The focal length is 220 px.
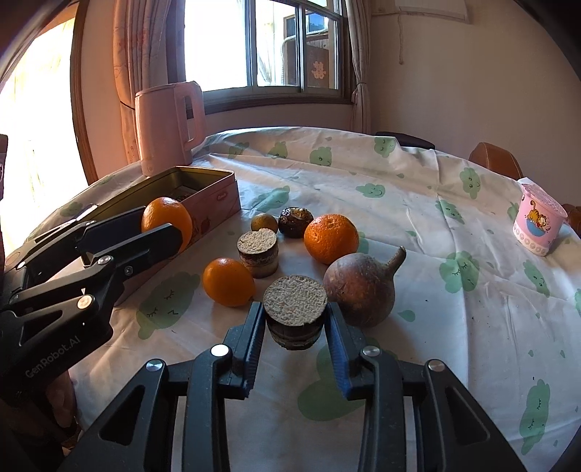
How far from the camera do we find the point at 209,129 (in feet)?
3.70

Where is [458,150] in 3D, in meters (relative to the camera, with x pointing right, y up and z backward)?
(1.688, 1.013, -1.635)

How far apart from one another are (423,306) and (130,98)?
1219 millimetres

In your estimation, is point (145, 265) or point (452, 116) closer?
point (145, 265)

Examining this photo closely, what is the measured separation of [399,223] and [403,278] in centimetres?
9.0

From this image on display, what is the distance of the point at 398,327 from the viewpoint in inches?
5.37

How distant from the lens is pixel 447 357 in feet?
0.36

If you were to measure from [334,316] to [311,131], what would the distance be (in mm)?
419

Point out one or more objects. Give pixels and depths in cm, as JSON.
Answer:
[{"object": "bench", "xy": [417, 203], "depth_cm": 27.8}, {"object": "cork-topped brown round", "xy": [293, 312], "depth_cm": 10.5}]

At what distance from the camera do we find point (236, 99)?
1.16 meters

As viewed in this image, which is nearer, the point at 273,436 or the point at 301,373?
the point at 273,436

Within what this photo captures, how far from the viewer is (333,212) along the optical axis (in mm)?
255

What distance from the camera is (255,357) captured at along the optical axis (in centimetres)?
8.3

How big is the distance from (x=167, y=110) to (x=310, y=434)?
0.56 metres

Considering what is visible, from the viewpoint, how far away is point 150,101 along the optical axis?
0.33 m

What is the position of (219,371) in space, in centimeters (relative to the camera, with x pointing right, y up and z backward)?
(-2.6, -4.3, -6.8)

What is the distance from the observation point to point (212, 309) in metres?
0.15

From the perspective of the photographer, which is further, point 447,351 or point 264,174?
point 264,174
